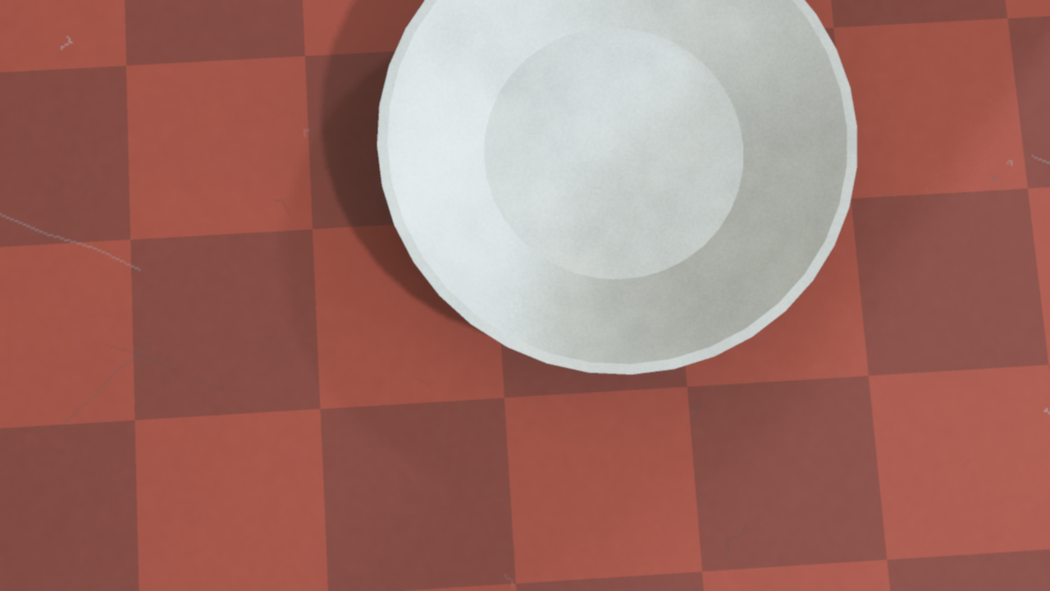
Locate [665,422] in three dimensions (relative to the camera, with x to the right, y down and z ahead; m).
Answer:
(0.042, 0.038, 0.548)

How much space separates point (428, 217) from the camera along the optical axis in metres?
0.541

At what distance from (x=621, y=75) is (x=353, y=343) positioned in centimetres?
11.7

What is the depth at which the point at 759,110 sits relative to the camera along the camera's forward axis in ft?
1.834

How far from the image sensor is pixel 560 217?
0.555 meters

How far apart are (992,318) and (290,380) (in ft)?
0.705

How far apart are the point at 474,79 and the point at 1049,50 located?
182mm

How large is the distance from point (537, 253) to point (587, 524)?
8.3cm

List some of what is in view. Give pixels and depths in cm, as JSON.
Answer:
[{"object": "plate", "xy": [618, 170], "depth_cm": 55.8}]

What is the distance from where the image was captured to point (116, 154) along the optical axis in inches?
22.02

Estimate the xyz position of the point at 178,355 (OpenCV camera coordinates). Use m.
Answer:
(-0.105, 0.018, 0.548)

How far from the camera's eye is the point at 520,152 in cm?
55.8

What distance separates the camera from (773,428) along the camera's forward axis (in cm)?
54.8

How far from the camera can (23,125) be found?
56.0cm

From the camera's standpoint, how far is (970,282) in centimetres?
55.8
